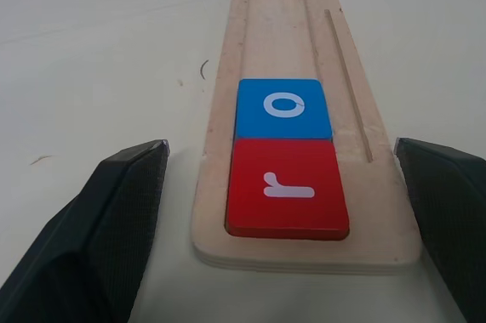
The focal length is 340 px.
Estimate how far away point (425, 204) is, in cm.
8.6
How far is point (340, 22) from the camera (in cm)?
17.3
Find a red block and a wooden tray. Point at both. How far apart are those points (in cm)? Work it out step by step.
Red block: pixel (285, 191), depth ≈ 9.4 cm
Wooden tray: pixel (285, 31), depth ≈ 16.9 cm
Gap in the image plane ≈ 6.5 cm
Depth gap = 16.9 - 9.4 = 7.5 cm
Distance = √(gap in the image plane² + depth gap²) = √(6.5² + 7.5²) = 9.9 cm
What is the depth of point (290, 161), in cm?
10.2
